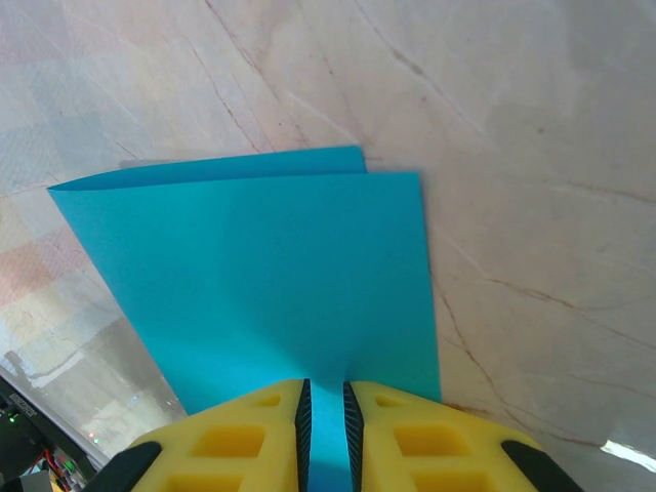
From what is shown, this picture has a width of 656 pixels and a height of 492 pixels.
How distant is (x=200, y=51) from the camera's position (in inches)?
2.71

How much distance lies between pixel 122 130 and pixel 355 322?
6.9 centimetres

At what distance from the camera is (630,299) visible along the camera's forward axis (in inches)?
1.98

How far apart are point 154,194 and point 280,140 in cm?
3.7

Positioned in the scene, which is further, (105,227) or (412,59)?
(105,227)

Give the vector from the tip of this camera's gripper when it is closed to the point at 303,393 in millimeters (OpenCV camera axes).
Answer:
(-5, -5, -10)

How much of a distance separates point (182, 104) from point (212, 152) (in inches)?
0.41

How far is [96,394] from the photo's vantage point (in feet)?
0.767

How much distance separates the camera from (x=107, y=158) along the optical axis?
102 mm

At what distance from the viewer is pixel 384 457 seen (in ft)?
0.191

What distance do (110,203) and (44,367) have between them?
0.823 ft

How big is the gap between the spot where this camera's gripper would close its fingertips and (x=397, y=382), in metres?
0.019

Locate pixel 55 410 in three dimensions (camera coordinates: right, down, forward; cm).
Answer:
(-23.4, 14.3, 34.9)

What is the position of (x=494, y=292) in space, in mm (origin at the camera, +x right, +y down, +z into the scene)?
(26, 7, 60)

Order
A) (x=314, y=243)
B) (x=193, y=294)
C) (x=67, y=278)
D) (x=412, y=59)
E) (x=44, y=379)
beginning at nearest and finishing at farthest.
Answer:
(x=412, y=59) < (x=314, y=243) < (x=193, y=294) < (x=67, y=278) < (x=44, y=379)

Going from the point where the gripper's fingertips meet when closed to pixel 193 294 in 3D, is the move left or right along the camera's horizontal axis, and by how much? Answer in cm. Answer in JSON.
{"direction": "left", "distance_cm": 3.5}

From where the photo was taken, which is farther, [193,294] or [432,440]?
[193,294]

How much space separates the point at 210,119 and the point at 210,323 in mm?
55

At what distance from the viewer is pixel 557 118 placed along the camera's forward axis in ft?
0.149

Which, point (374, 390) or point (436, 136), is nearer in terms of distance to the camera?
point (436, 136)

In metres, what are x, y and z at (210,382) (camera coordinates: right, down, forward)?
(-0.036, 0.043, 0.127)

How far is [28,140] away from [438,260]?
0.129m

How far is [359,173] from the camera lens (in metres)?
0.062

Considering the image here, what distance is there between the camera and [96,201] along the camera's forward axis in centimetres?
10.3

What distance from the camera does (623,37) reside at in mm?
39

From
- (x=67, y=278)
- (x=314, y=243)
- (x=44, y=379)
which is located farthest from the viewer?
(x=44, y=379)

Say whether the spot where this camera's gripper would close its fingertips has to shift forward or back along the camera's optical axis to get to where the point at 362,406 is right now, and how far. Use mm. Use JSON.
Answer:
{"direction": "back", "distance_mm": 18}
